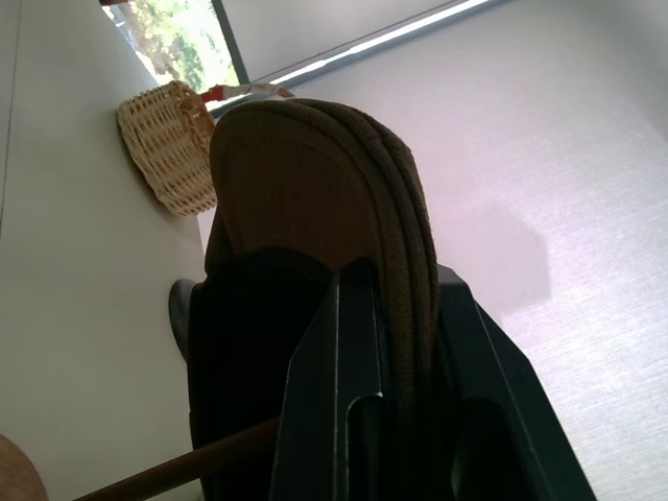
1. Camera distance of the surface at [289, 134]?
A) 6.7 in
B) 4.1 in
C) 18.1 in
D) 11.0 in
B) 4.1 in
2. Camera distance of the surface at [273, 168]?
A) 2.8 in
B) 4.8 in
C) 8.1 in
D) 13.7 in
B) 4.8 in
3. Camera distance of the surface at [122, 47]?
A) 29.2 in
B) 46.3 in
A) 29.2 in
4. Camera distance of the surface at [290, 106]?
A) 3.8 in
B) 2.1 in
A) 3.8 in
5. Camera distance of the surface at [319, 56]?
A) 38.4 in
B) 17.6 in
A) 38.4 in
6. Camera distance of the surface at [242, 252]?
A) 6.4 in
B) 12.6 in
A) 6.4 in
